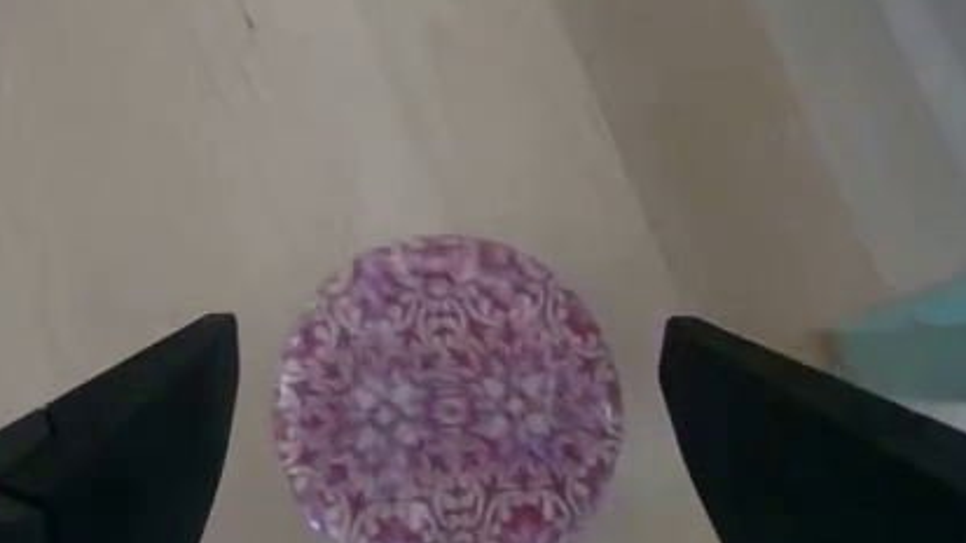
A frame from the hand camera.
Operator: How far must you still advance to be level with the small pink patterned tin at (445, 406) (centimetres)? Just the number.
Robot: 1.7
